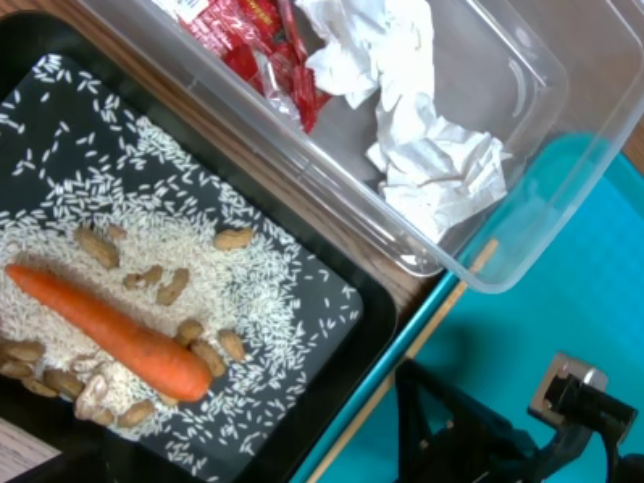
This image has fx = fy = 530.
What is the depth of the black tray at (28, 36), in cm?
30.4
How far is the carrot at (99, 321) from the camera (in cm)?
29.6
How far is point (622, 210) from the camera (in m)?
0.418
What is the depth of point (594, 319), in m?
0.425
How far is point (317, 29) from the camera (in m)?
0.295
